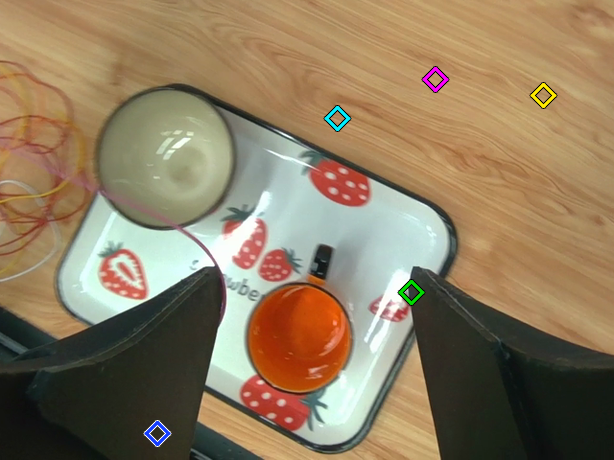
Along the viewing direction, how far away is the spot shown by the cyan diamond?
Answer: 16.9 inches
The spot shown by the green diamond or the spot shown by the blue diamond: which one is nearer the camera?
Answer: the spot shown by the blue diamond
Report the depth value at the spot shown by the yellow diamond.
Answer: 16.1 inches
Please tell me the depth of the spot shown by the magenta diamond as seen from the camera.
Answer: 16.6 inches
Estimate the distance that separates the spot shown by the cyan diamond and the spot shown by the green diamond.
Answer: 12.4 inches
